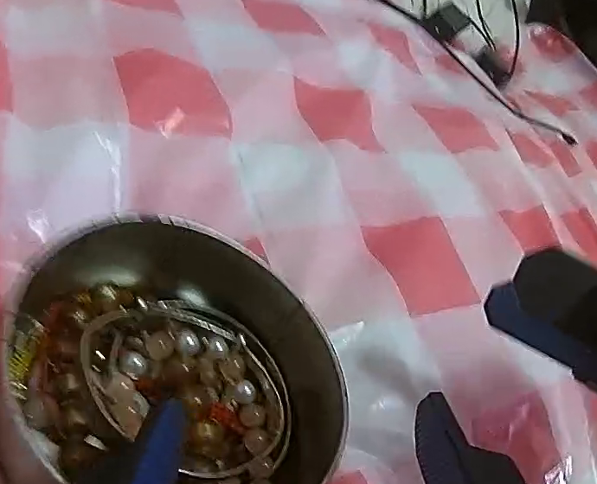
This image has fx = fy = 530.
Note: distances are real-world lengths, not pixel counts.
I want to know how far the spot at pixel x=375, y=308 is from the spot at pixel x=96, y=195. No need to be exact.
0.13 m
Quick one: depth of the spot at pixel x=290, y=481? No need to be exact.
0.14 m
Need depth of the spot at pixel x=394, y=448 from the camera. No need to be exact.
0.19 m
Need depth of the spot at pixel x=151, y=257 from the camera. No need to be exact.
0.17 m
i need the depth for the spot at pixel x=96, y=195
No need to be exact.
0.20 m
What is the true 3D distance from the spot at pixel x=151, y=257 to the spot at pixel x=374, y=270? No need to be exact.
0.12 m
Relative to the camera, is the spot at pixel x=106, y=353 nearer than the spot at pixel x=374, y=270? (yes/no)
Yes
